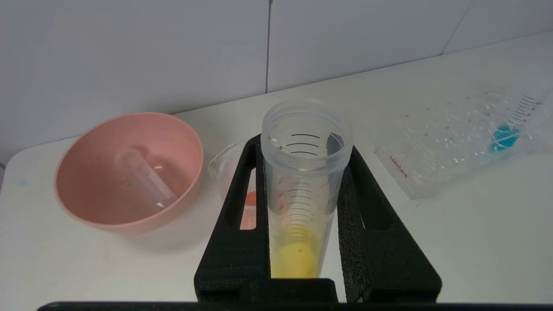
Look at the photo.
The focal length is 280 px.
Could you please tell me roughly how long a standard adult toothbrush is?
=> A standard adult toothbrush is roughly 19 centimetres long.
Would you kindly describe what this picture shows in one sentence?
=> A black gripper is holding a clear, marked plastic tube with yellow at its lower end over a white surface, with a pink bowl to the left and a clear plastic bag to the right.
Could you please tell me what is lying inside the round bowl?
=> A clear tube-shaped object.
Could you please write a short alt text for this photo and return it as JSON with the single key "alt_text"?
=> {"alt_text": "A black gripper holds a clear graduated tube with yellow at the bottom above a white surface, with a pink bowl and a clear plastic bag nearby."}
Depth-wise, the yellow tube located at (302, 190) or point (250, 133): which comes first?
=> yellow tube located at (302, 190)
